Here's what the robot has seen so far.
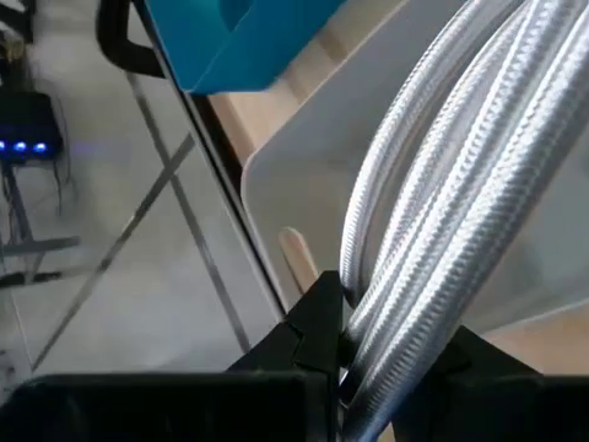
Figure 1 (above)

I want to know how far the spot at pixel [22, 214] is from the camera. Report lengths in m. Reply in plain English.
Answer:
Looking through the camera, the spot at pixel [22, 214] is about 3.2 m away.
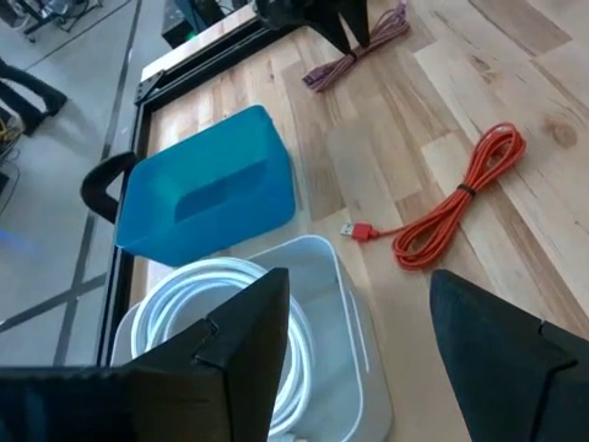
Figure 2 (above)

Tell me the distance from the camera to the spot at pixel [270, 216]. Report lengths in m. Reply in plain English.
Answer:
The camera sees the spot at pixel [270, 216] at a depth of 0.4 m.
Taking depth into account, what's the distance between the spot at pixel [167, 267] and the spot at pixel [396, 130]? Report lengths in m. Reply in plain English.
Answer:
The distance separating the spot at pixel [167, 267] and the spot at pixel [396, 130] is roughly 0.3 m.
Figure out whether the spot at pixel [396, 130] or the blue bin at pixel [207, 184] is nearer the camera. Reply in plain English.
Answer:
For the blue bin at pixel [207, 184] versus the spot at pixel [396, 130], closer to the camera is the spot at pixel [396, 130].
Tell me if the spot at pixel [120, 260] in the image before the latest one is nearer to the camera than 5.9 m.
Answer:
yes
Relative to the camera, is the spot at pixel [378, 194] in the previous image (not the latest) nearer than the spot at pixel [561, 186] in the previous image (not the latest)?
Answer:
yes
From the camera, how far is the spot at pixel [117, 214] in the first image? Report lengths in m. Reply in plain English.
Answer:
Seen from the camera, the spot at pixel [117, 214] in the first image lies at a depth of 2.7 m.
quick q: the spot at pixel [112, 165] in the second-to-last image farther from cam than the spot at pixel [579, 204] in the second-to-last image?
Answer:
yes
